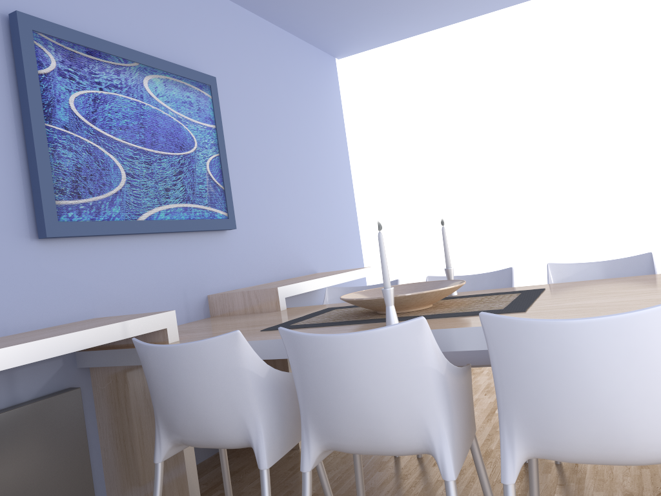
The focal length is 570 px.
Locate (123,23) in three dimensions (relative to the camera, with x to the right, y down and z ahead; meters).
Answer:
(-1.03, -1.12, 2.86)

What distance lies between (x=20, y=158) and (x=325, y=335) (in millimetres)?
1547

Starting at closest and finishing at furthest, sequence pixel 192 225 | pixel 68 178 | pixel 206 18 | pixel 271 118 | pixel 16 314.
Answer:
1. pixel 16 314
2. pixel 68 178
3. pixel 192 225
4. pixel 206 18
5. pixel 271 118

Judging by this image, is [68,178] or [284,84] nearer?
[68,178]

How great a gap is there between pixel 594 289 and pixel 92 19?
2.48 metres

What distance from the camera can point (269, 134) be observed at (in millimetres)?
3959

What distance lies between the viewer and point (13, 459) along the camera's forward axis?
2010 millimetres

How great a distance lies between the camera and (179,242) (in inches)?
119

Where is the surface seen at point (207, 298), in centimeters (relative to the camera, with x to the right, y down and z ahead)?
(-68, 28, 316)

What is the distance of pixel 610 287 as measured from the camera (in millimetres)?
2068

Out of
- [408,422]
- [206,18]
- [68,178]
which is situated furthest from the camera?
[206,18]

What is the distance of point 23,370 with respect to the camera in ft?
7.11

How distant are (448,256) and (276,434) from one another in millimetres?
1162

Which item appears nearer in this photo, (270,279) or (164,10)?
(164,10)

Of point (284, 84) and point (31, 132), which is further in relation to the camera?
point (284, 84)

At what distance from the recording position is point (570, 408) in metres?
1.28

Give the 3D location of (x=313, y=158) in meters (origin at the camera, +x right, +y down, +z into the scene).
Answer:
(-0.13, -0.70, 4.50)

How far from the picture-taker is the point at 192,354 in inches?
67.7

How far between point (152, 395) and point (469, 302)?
3.91ft

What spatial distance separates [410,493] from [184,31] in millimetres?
2686

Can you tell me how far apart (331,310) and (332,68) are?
306cm

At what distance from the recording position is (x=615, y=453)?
1.28 meters

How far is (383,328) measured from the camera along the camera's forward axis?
1.44 m
